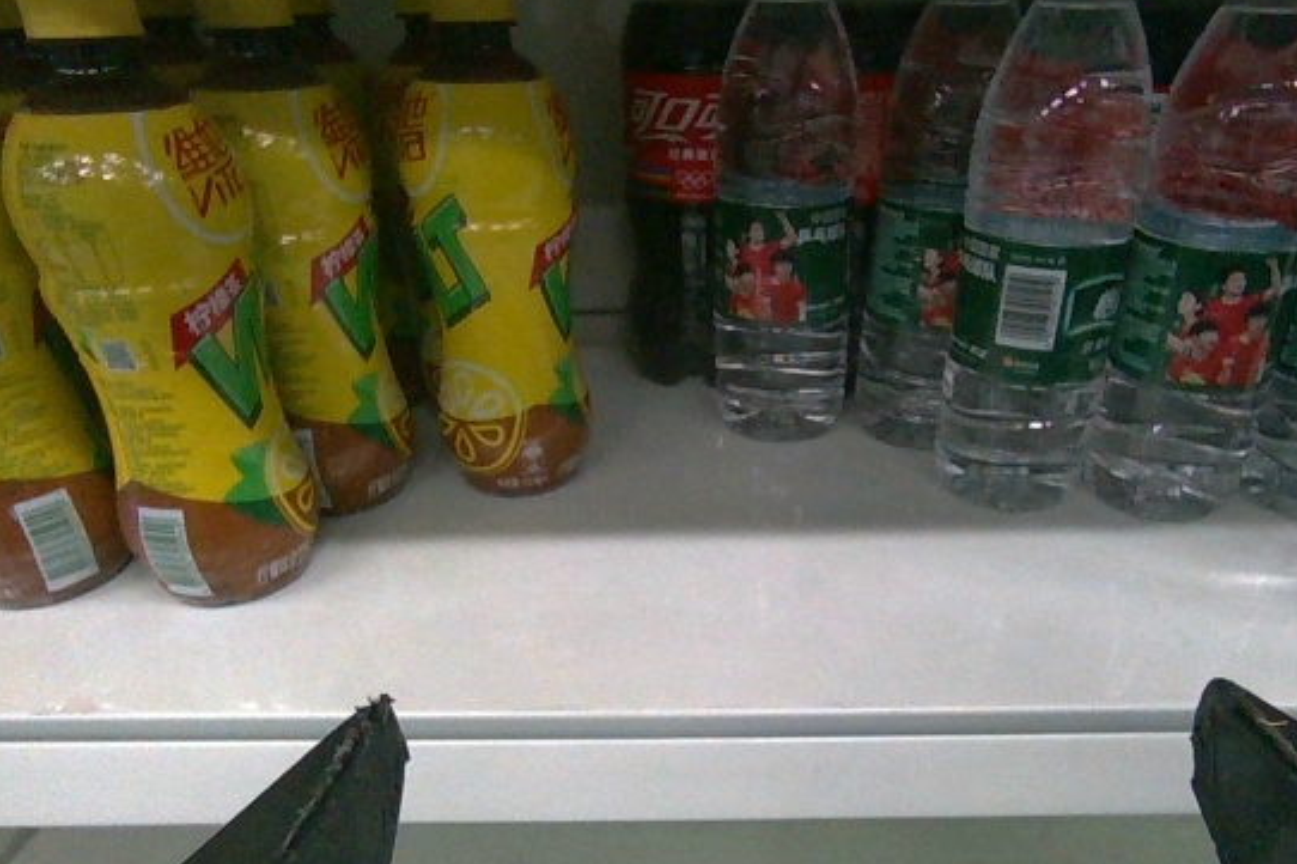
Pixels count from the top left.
estimated width of the green label near (1032, 302): 58 millimetres
the green label near (1032, 302) distance from lens: 367 millimetres
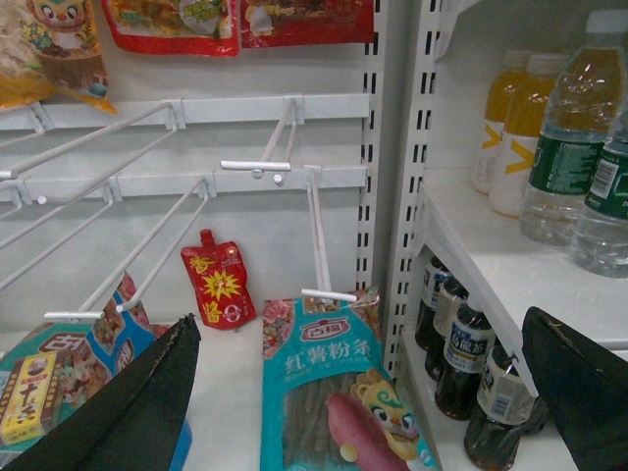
the red pouch near (214, 267) distance from lens: 633 millimetres
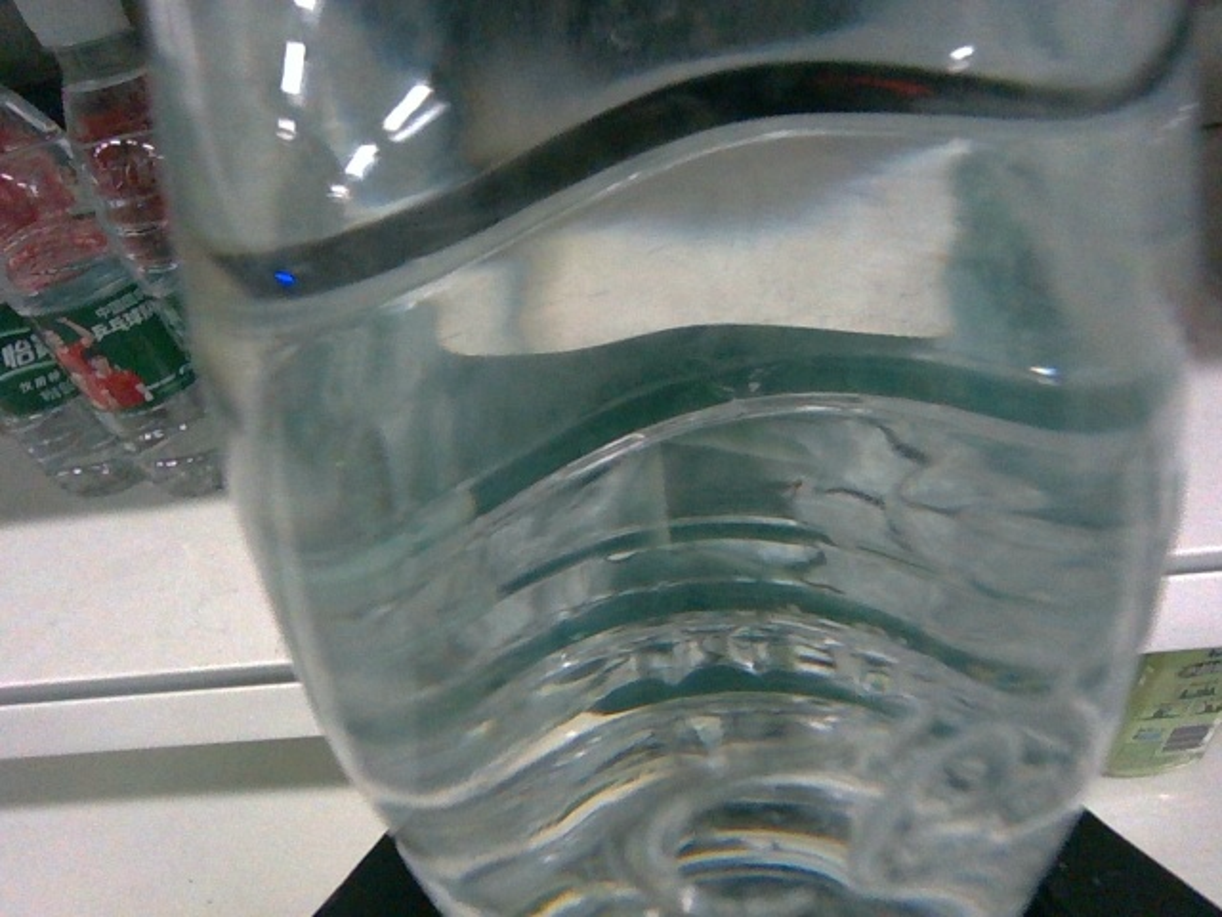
the green label near (117, 348) distance from lens: 339 millimetres
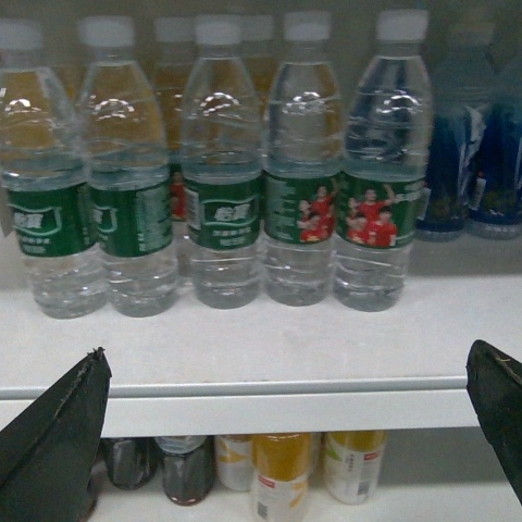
the green label near (53, 225) distance from lens: 331 millimetres
